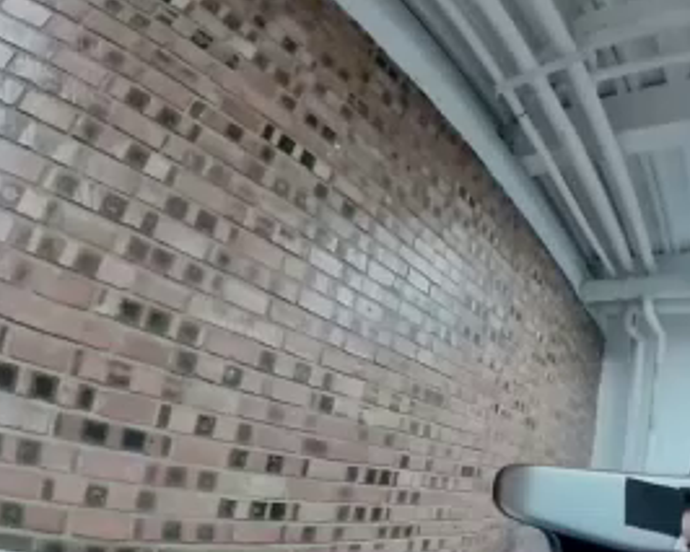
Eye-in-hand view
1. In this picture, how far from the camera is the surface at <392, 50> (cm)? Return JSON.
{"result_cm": 140.7}
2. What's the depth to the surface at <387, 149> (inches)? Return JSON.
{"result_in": 52.1}
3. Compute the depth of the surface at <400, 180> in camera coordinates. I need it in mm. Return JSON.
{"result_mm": 1345}
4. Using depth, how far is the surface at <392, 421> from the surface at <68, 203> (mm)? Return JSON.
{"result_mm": 1012}
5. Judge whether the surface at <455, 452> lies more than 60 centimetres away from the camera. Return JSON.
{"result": true}
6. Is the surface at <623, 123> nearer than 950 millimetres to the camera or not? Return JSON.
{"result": false}
